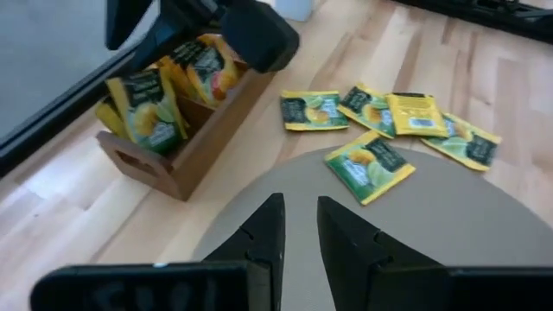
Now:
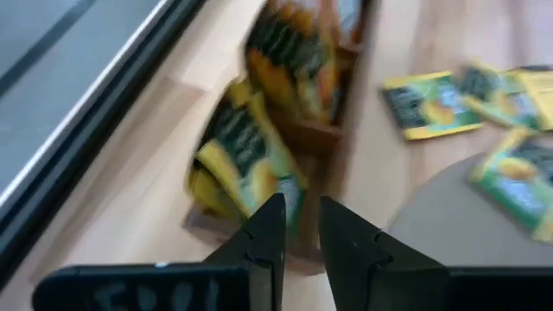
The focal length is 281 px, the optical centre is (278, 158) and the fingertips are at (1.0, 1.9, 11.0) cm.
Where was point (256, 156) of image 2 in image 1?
[148, 99]
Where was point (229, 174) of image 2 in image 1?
[122, 101]
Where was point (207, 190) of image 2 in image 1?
[109, 113]
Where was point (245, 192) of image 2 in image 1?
[131, 116]
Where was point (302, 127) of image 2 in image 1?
[194, 103]
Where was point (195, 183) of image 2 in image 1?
[101, 107]
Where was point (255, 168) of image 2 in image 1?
[145, 106]
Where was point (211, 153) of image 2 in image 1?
[114, 84]
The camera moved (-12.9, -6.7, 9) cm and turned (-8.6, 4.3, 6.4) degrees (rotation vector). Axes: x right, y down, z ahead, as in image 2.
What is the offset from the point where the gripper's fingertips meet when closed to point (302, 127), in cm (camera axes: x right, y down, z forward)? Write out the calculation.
Match in image 1: (194, 103)
Lens distortion: small
With the camera's turn undone = (194, 103) rotated by (8.6, -4.3, -6.4) degrees = (158, 67)
Shift in x = 158 − 302 = -144 px
Pixels from centre = 158 − 278 = -120 px
Depth = (focal length × move right − pixels from centre × move ahead) ÷ shift = (281 × (-12.9) − (-120) × 9) ÷ (-144) = (-3624.9 − (-1080)) ÷ (-144) = -2544.9 ÷ (-144) = 17.7 cm
Right of the camera = (x − centre x) × depth ÷ focal length = (302 − 278) × 17.7 ÷ 281 = 1.5 cm
Down from the camera = (y − centre y) × depth ÷ focal length = (127 − 158) × 17.7 ÷ 281 = -2.0 cm
Offset = (right, down, depth) − fingertips = (1.5, -2.0, 17.7) − (1.0, 1.9, 11.0) = (0.5, -3.9, 6.7) cm
Is that point where the fingertips would close? no
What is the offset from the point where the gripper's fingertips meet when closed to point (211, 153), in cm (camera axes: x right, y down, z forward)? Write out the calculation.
Match in image 1: (114, 84)
Lens distortion: small
With the camera's turn undone = (114, 84) rotated by (8.6, -4.3, -6.4) degrees = (65, 54)
Shift in x = 65 − 211 = -146 px
Pixels from centre = 65 − 278 = -213 px
Depth = (focal length × move right − pixels from centre × move ahead) ÷ shift = (281 × (-12.9) − (-213) × 9) ÷ (-146) = (-3624.9 − (-1917)) ÷ (-146) = -1707.9 ÷ (-146) = 11.7 cm
Right of the camera = (x − centre x) × depth ÷ focal length = (211 − 278) × 11.7 ÷ 281 = -2.8 cm
Down from the camera = (y − centre y) × depth ÷ focal length = (153 − 158) × 11.7 ÷ 281 = -0.2 cm
Offset = (right, down, depth) − fingertips = (-2.8, -0.2, 11.7) − (1.0, 1.9, 11.0) = (-3.8, -2.1, 0.7) cm
Is that point where the fingertips would close? maybe
